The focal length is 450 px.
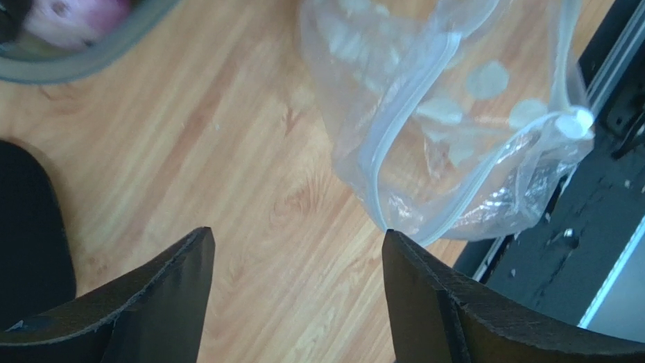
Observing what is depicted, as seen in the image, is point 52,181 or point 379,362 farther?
point 379,362

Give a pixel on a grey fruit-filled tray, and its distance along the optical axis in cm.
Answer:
(69,66), 25.8 cm

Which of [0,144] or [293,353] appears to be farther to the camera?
[293,353]

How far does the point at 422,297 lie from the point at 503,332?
34 millimetres

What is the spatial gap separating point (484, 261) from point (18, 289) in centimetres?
39.7

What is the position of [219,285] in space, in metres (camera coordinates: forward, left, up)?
(0.375, 0.087, -0.088)

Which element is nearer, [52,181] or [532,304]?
[52,181]

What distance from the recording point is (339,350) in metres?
0.41

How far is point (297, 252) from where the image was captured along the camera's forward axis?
38.9 centimetres

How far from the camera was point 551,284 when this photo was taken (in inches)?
17.89

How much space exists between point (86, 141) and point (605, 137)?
47.1cm

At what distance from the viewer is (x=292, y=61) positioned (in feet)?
1.21

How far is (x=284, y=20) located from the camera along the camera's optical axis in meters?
0.36

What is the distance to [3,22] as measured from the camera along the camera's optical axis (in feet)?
0.75

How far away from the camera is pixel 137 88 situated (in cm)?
34.2

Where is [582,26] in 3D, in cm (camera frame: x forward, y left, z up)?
(43.5, -24.5, 14.7)

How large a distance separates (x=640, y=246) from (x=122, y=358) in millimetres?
543

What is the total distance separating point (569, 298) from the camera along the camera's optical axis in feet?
1.51
